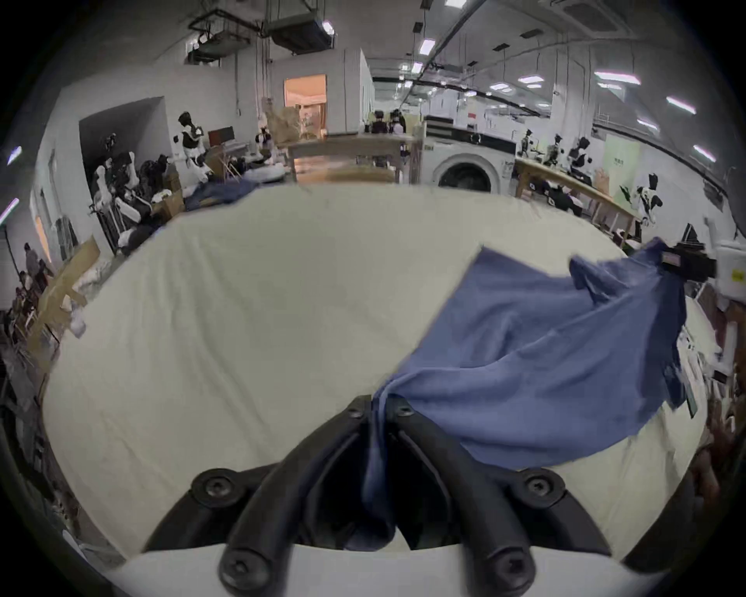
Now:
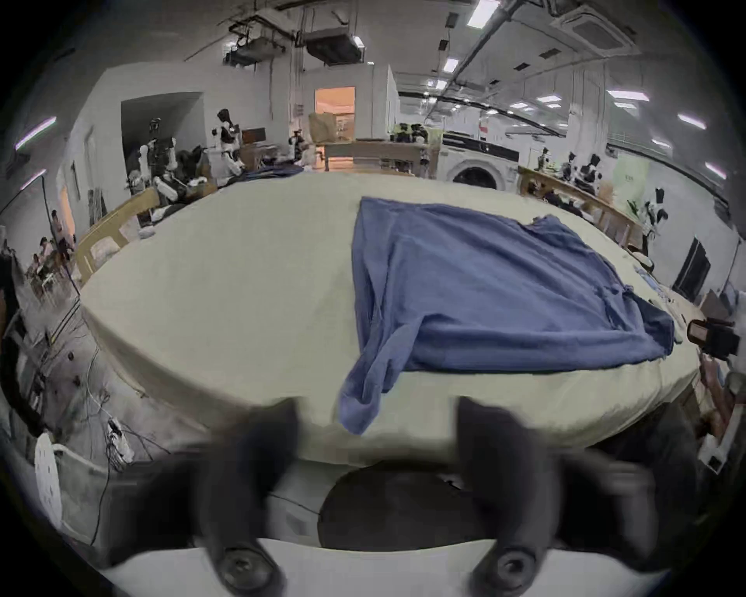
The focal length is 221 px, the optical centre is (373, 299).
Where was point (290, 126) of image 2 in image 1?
[259, 122]
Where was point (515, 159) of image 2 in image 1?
[511, 151]
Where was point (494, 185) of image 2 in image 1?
[488, 184]
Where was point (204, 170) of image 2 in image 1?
[172, 179]
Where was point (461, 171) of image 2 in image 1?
[448, 168]
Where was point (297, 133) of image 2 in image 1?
[265, 130]
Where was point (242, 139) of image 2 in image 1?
[209, 141]
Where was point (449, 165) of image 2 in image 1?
[435, 161]
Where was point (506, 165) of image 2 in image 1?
[501, 159]
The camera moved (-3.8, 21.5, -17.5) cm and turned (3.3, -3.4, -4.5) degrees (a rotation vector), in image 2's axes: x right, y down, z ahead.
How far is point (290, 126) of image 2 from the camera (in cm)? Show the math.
Same point in image 1: (259, 122)
Lens distortion: too large to triangulate
Depth by eye ≈ 429.0 cm
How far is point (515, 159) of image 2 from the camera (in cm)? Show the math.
Same point in image 1: (511, 151)
Lens distortion: too large to triangulate
Depth by eye ≈ 112.2 cm
